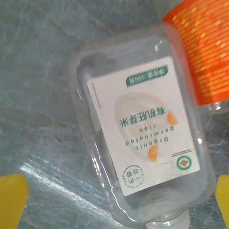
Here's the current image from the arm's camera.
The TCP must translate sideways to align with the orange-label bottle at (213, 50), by six centimetres to the right.
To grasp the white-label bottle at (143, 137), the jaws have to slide right.
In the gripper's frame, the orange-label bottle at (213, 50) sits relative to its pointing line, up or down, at five centimetres up.
